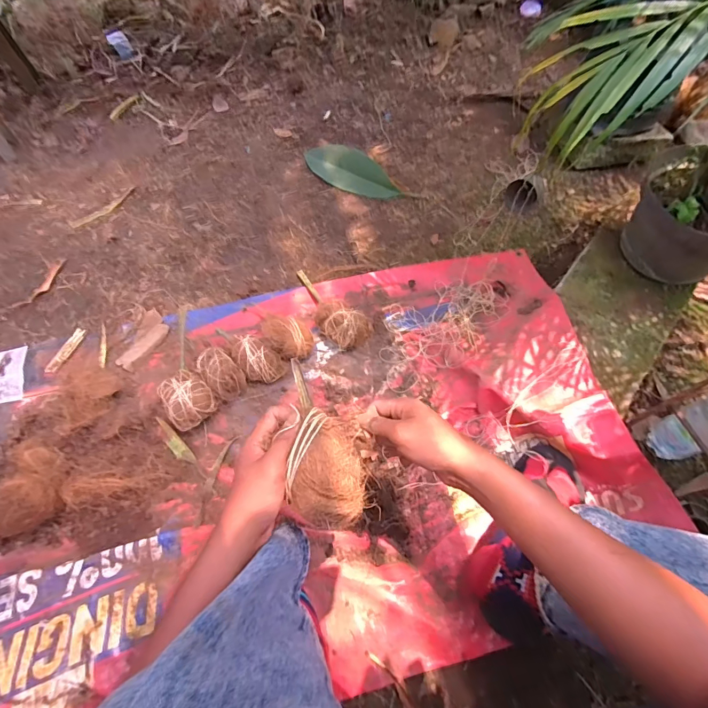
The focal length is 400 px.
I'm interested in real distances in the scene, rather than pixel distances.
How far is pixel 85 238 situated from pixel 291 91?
753 mm

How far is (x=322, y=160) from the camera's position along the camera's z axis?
1.091 metres

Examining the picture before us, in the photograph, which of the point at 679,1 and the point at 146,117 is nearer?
the point at 679,1

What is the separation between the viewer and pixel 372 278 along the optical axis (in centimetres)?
89.7

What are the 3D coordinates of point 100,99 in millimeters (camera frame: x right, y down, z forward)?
(-781, -784, 1238)

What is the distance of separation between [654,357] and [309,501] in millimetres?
672

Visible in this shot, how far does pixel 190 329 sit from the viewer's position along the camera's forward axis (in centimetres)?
84.0

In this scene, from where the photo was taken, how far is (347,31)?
137.5 centimetres

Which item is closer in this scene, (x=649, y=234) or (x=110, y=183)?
(x=649, y=234)

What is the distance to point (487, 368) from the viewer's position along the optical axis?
2.347 ft

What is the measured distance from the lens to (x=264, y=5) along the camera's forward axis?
1.436 meters

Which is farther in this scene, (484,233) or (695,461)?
(484,233)

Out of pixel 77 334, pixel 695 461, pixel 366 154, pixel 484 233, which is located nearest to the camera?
pixel 695 461

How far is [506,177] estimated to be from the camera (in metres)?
1.028

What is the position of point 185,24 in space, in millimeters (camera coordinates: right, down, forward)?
(-589, -1151, 1408)

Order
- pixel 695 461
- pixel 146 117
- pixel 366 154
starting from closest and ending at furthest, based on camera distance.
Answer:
pixel 695 461
pixel 366 154
pixel 146 117

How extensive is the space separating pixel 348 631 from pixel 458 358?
1.569ft

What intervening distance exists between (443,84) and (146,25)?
1070 mm

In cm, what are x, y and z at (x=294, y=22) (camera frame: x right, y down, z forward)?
(-20.6, -114.5, 139.0)

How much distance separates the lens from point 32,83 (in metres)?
1.280

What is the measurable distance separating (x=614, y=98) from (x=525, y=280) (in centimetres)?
47.8

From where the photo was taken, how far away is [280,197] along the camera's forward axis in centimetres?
104.4

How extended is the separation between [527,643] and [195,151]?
1327 millimetres
